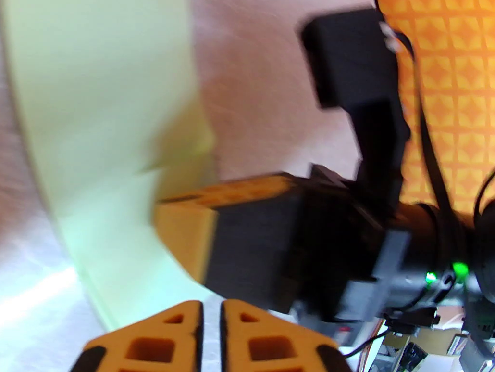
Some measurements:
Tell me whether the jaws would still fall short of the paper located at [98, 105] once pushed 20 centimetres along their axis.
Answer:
no
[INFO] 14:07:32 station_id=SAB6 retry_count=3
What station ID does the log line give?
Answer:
SAB6
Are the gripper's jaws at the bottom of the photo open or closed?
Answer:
They look closed or nearly so, with only a narrow gap between them.
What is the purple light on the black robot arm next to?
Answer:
The lights on the black arm are green, not purple, and they sit near some dark cables.
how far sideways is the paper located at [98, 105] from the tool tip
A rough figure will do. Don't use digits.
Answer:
left four centimetres
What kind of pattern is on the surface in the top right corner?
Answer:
It has a repeating pattern of squares with small shapes inside them.
